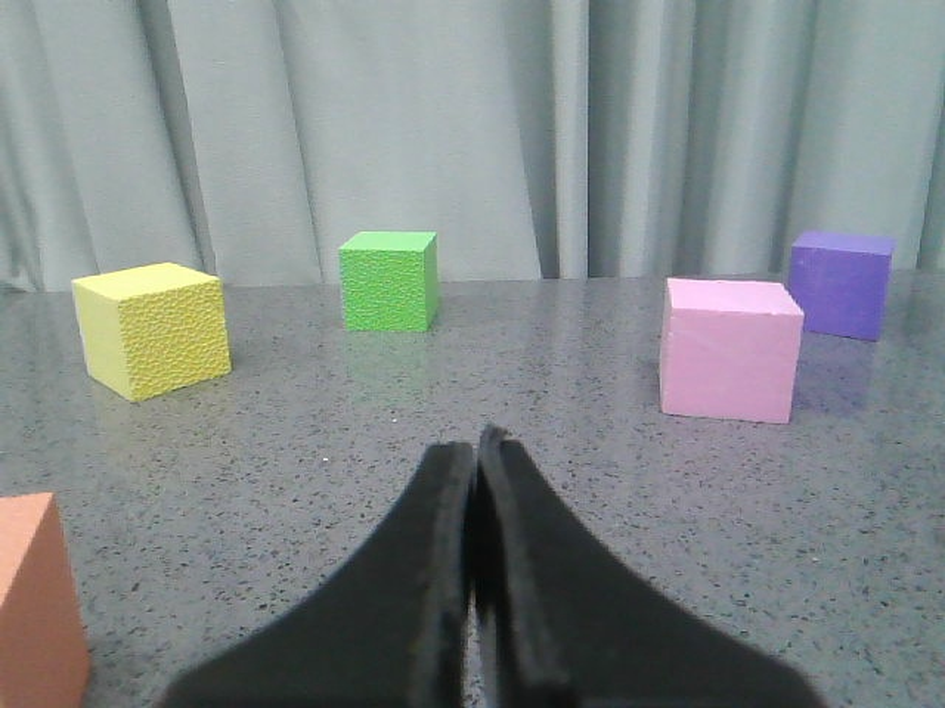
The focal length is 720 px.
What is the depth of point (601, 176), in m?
0.657
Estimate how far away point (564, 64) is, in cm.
59.8
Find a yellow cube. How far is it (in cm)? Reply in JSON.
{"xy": [152, 325], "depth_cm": 40.2}
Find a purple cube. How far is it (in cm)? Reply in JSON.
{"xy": [837, 280], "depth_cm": 49.2}
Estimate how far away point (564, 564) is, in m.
0.079
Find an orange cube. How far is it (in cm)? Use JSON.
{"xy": [45, 652], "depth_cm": 18.2}
